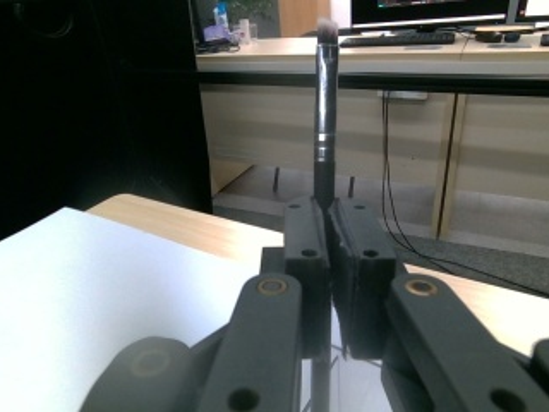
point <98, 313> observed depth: 0.4m
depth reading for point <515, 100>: 1.1m
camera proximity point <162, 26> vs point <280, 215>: Point <162, 26>
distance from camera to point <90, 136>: 1.1m
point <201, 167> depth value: 1.4m
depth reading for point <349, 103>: 1.4m
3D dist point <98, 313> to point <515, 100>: 1.3m
